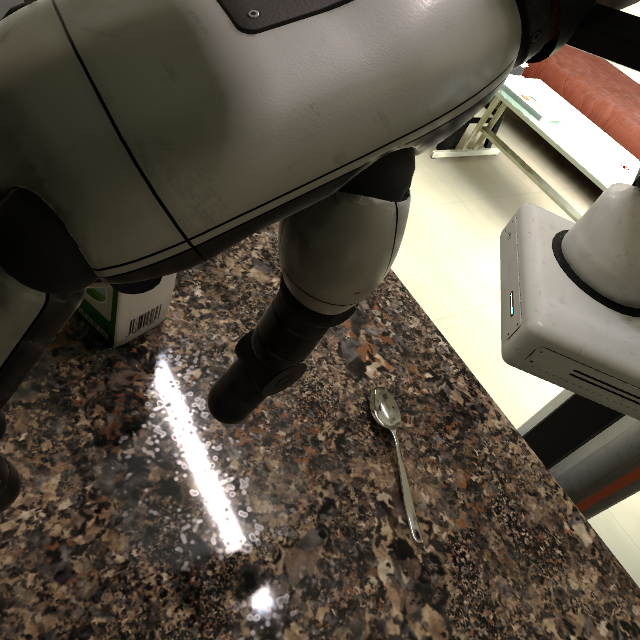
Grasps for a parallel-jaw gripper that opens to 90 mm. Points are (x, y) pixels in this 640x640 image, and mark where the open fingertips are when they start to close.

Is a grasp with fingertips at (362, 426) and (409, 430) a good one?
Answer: Yes

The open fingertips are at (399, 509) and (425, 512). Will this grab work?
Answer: No

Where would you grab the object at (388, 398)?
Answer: [[376, 446], [405, 449]]

